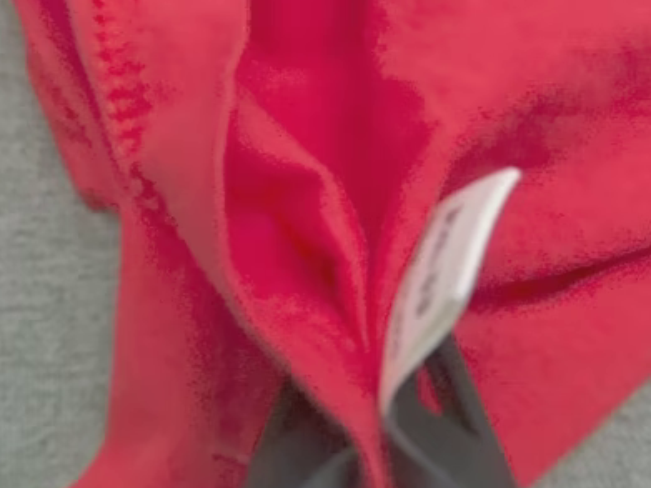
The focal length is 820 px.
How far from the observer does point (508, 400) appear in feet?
0.373

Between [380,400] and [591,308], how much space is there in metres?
0.053

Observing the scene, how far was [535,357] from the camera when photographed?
11.7 cm

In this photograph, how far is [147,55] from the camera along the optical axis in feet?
0.360

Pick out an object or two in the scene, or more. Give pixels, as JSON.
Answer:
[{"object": "white label", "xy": [438, 272]}]

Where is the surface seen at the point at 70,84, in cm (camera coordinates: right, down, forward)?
(-3.6, -2.3, 12.1)

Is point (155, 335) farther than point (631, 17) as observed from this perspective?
No

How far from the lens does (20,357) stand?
10.8 cm

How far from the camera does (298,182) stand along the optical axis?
0.329ft

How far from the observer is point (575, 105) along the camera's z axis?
12.6 centimetres

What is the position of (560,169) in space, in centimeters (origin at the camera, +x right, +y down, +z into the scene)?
(3.7, -1.2, 12.5)

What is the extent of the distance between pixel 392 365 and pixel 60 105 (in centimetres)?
6.8

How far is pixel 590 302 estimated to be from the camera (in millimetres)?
123

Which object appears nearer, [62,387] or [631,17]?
[62,387]

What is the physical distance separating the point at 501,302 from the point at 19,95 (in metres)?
0.079

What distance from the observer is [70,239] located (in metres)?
0.118

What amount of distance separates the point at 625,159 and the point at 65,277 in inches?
3.42
